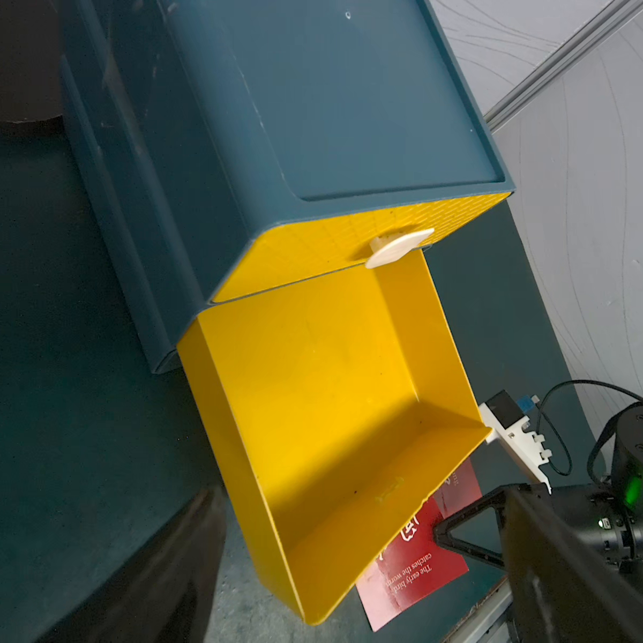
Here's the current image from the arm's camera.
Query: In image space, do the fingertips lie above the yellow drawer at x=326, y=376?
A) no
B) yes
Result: A) no
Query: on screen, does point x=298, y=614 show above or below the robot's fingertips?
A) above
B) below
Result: B) below
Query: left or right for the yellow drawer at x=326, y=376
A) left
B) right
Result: A) left
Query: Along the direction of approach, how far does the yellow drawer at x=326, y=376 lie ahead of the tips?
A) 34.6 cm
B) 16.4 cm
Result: B) 16.4 cm
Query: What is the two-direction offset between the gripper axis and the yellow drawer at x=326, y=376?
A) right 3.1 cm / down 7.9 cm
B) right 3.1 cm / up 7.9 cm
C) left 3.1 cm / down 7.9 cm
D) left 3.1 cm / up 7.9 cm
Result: C) left 3.1 cm / down 7.9 cm
